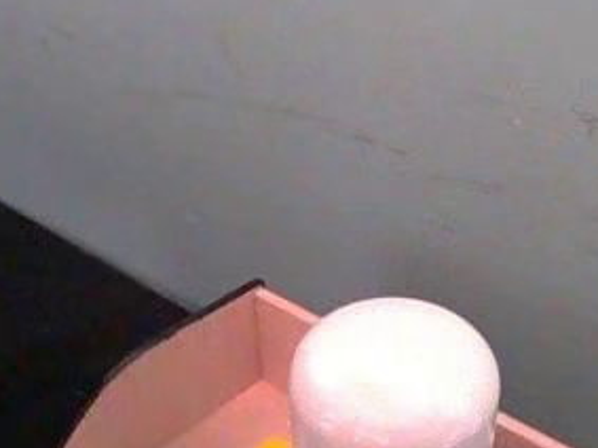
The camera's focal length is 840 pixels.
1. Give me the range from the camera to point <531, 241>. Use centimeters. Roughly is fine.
approx. 38 cm
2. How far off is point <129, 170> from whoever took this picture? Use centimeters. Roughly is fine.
approx. 60 cm
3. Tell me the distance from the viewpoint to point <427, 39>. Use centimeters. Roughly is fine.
approx. 38 cm
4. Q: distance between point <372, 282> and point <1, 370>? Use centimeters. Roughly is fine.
approx. 26 cm
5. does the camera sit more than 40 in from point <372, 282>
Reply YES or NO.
NO
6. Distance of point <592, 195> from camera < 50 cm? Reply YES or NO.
YES
